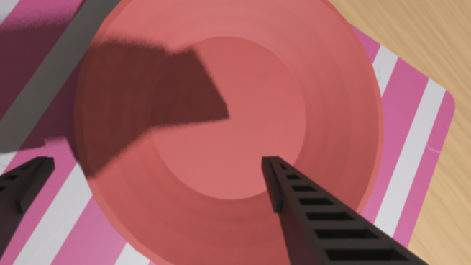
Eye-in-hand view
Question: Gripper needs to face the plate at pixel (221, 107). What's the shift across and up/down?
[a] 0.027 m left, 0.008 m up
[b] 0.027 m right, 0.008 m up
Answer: b

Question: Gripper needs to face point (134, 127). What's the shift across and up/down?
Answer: 0.012 m left, 0.006 m up.

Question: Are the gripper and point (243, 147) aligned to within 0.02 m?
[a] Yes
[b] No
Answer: b

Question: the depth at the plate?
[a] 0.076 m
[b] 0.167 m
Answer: b

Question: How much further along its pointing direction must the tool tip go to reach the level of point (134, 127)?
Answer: 0.018 m.

